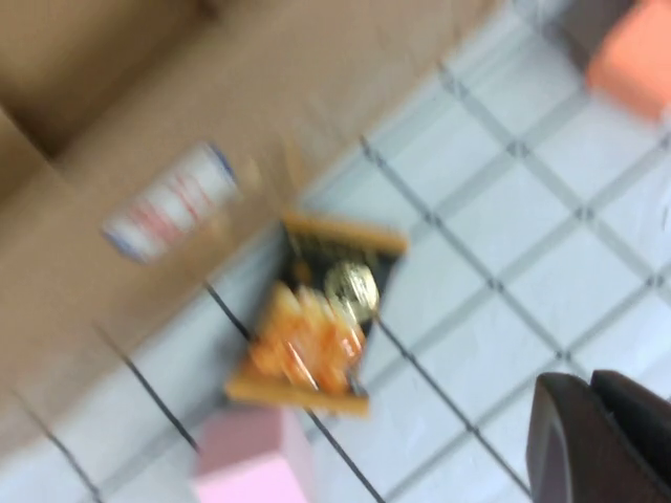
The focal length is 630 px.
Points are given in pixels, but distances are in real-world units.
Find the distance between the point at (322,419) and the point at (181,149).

15.5 cm

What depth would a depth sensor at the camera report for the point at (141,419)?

29.2 cm

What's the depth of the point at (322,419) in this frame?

27.9 cm

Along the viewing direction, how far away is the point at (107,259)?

18.3 cm

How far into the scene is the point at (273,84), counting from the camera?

17.5 cm

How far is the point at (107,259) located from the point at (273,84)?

6.9 cm

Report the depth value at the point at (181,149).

16.5 cm

